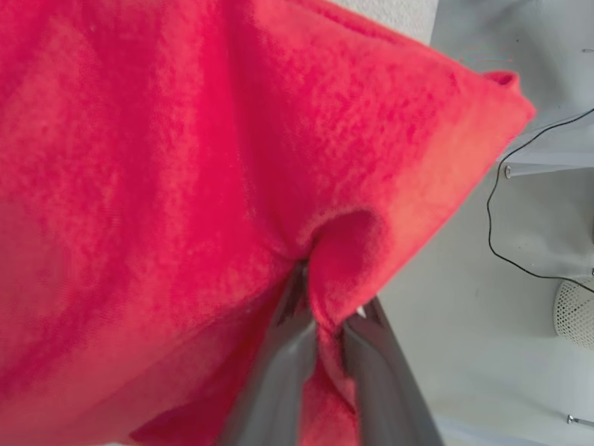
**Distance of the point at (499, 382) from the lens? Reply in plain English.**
Estimated at 1017 millimetres.

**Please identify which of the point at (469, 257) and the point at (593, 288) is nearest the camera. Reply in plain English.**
the point at (469, 257)

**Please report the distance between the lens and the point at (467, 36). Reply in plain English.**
About 980 millimetres from the camera.

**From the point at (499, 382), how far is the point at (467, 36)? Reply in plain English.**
Best guess: 977 millimetres.

